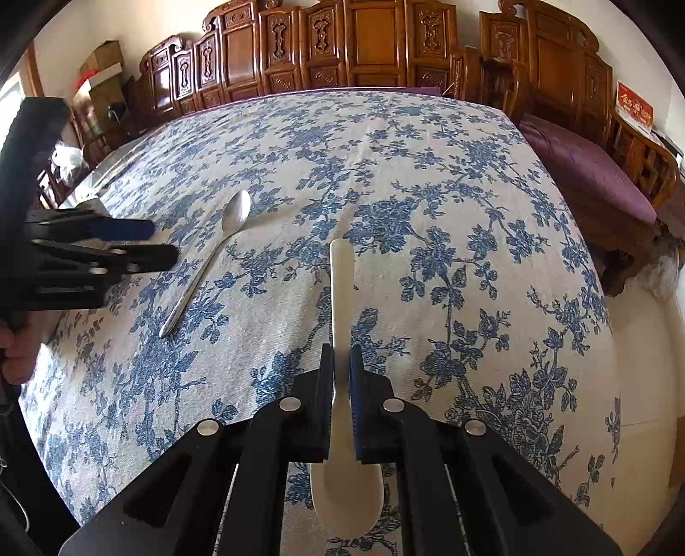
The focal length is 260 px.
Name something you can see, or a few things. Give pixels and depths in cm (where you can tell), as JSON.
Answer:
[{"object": "purple-cushioned bench", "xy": [590, 171]}, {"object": "metal spoon", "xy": [236, 213], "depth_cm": 21.4}, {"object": "white ceramic spoon", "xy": [340, 277], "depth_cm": 15.0}]

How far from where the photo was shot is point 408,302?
15.5cm

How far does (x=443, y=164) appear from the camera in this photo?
0.798ft

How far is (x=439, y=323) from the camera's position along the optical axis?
145 mm

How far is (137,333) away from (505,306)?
0.875 feet

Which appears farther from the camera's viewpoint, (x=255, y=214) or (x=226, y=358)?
(x=255, y=214)

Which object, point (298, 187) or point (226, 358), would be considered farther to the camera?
point (298, 187)

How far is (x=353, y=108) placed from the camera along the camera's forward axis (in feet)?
1.254

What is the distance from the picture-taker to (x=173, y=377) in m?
0.139

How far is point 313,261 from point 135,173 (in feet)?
1.638

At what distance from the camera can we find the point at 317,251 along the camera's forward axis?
0.605 ft

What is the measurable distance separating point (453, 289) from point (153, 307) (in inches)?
8.77

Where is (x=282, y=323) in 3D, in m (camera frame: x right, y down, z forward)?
(-0.035, 0.021, 0.155)

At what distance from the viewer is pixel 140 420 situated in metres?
0.120

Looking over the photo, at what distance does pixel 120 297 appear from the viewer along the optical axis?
0.185 meters

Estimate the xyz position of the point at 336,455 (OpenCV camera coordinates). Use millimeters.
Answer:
(-2, 74, 100)

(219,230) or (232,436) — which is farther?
(219,230)

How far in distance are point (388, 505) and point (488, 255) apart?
0.171 metres
